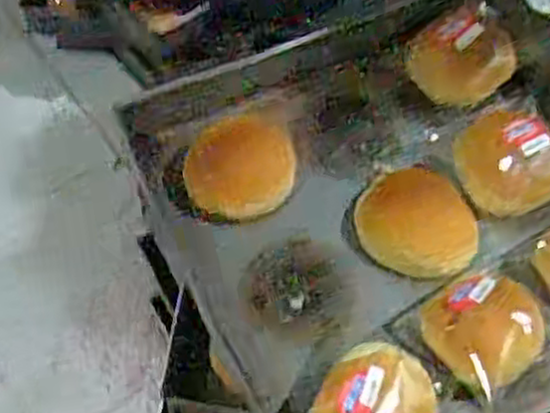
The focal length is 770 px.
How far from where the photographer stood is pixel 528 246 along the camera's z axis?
2.204ft

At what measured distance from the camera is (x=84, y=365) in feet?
3.31

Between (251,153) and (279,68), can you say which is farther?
(279,68)

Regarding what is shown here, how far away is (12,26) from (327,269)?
0.84 meters

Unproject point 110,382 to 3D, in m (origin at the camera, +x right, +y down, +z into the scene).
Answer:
(-0.219, 0.235, 1.007)

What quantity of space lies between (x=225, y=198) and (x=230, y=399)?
17.6cm

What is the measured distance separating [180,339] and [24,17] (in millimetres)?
831

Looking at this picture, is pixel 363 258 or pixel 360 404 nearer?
pixel 360 404

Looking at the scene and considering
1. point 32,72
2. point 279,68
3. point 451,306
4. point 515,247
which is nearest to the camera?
point 451,306

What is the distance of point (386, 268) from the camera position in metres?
0.68

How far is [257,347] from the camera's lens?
63.1 centimetres

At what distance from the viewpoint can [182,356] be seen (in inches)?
24.89

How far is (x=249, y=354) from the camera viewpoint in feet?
2.06

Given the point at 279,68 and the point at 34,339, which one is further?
the point at 34,339

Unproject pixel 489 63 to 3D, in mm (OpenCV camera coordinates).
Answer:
(211, -141, 775)

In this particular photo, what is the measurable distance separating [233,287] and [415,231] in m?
0.17

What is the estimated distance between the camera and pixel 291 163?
721 millimetres

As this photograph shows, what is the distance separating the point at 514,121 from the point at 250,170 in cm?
25.5

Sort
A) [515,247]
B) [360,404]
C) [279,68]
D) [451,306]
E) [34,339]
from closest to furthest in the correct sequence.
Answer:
[360,404] → [451,306] → [515,247] → [279,68] → [34,339]

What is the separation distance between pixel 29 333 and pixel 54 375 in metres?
0.07

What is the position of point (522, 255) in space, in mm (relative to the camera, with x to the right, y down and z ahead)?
(213, 42, 671)

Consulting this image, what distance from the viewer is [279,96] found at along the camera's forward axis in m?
0.76

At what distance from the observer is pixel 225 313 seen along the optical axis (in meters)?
0.64
